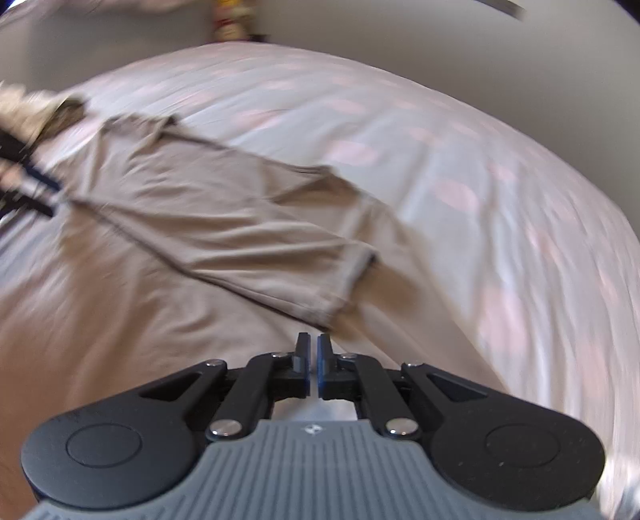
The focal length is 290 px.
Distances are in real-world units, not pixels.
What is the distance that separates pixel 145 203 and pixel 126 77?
622 millimetres

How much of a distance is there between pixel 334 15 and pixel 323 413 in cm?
199.3

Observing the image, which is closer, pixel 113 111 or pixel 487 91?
pixel 113 111

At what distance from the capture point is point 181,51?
78.5cm

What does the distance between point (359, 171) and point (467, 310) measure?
0.683 ft

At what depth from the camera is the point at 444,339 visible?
0.715ft

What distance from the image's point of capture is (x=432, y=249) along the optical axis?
281mm

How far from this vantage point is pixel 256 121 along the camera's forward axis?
0.401 m

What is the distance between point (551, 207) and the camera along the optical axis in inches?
16.40

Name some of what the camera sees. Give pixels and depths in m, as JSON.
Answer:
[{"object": "garment", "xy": [224, 216], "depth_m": 0.257}]

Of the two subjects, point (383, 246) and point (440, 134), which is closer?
point (383, 246)

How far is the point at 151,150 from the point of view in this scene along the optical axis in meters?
0.315

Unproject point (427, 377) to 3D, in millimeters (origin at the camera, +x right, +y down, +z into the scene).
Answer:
(34, 32, 80)

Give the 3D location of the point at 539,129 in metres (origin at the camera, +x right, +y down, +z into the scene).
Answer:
(1.254, -0.778, 1.173)

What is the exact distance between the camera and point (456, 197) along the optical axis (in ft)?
1.157

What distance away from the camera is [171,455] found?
44 millimetres

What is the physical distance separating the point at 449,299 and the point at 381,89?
24.15 inches

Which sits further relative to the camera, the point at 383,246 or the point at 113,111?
the point at 113,111
